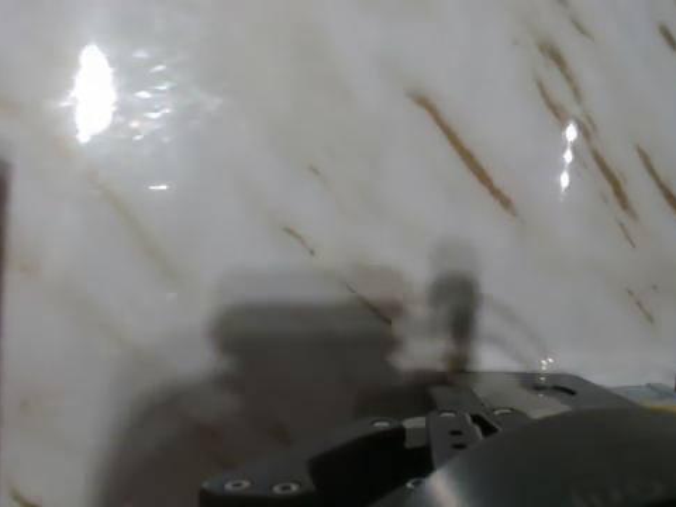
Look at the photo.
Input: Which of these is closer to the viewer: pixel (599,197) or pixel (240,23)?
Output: Pixel (240,23).
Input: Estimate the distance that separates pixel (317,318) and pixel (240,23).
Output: 153 mm.
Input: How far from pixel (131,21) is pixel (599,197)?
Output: 267 mm.
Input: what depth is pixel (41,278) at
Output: 301 mm.
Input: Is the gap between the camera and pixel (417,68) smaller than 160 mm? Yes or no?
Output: No.
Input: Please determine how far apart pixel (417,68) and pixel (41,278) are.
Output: 214 mm.
